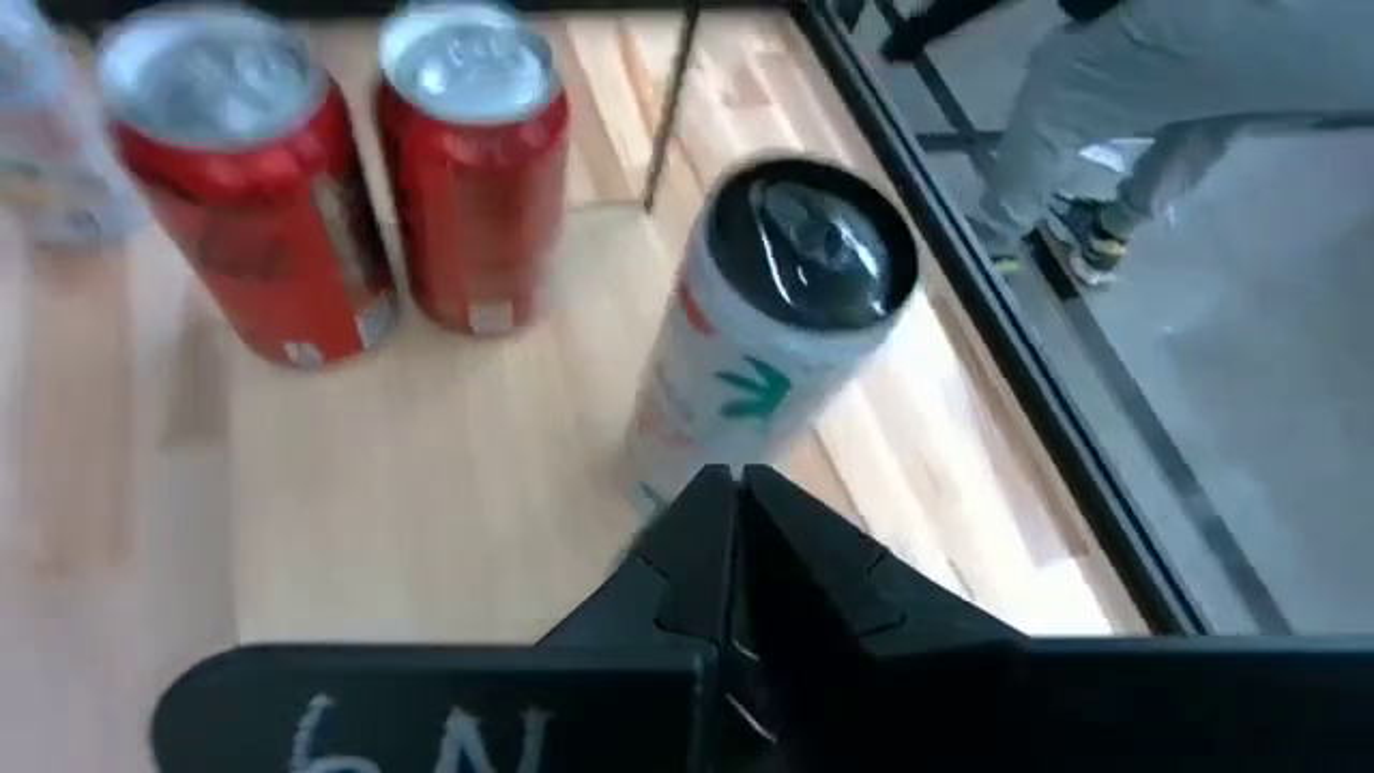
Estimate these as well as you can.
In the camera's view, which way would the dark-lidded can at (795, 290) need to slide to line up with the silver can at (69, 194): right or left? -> left
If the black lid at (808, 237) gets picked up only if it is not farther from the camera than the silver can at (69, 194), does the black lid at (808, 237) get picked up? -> yes
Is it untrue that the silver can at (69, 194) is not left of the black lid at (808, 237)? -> yes
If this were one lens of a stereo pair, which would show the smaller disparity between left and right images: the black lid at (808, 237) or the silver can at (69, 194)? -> the silver can
